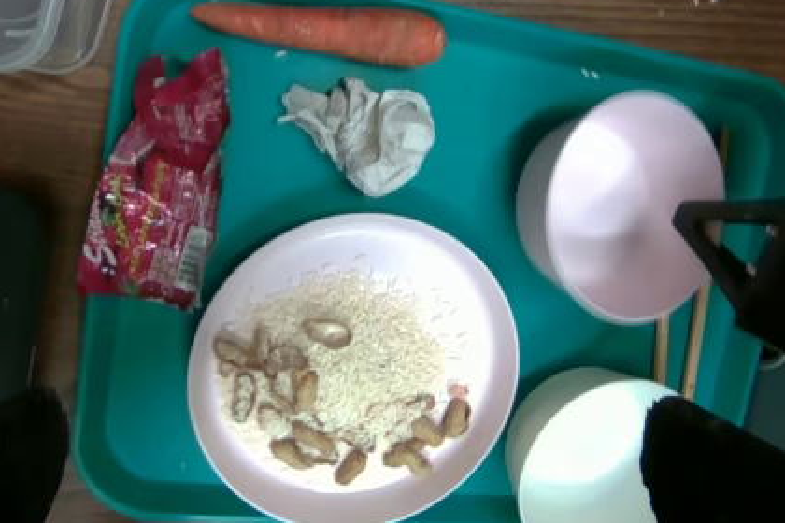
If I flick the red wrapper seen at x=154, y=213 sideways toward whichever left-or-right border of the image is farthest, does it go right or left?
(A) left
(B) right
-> B
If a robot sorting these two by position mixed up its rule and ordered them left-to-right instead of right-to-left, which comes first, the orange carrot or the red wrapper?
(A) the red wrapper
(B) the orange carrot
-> A
